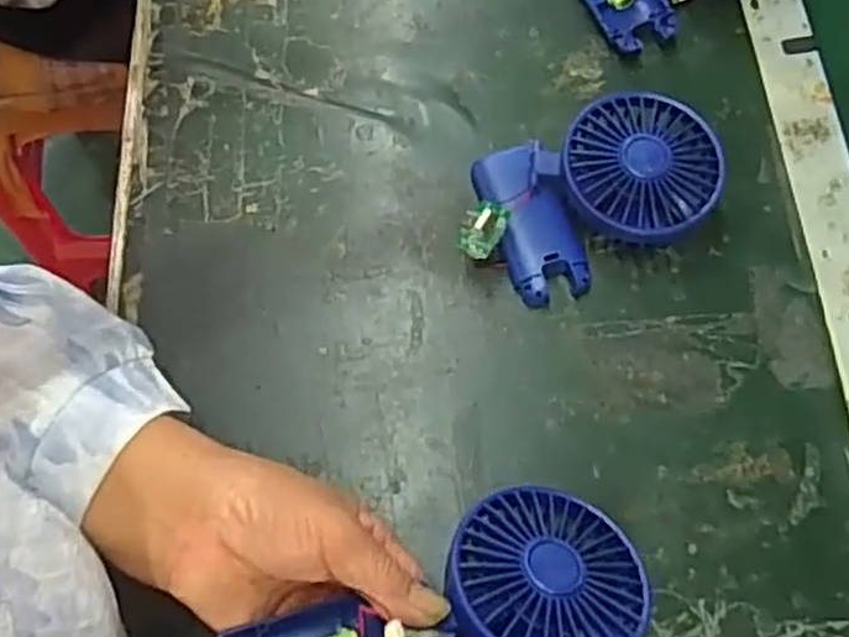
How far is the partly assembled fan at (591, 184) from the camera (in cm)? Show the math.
Opposite edges: (466, 256), (714, 131)
Real size ≈ 15.7 cm
Size in the image = √((714 − 466)² + (256 − 131)²) = 278 px
Focal length ≈ 830 px
Distance = focal length × real size ÷ size in the image = 830 × 15.7 ÷ 278 = 46.9 cm
